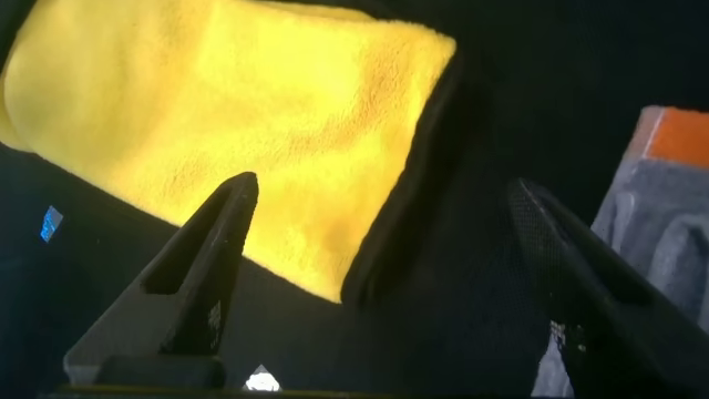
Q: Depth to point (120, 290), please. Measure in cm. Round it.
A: 24 cm
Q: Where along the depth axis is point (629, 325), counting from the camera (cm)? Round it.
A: 7 cm
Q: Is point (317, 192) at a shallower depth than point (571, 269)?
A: nope
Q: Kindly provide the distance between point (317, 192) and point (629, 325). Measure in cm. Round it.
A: 13 cm
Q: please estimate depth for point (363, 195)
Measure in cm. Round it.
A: 17 cm
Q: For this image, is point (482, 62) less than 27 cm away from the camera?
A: yep
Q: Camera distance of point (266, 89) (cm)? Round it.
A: 19 cm
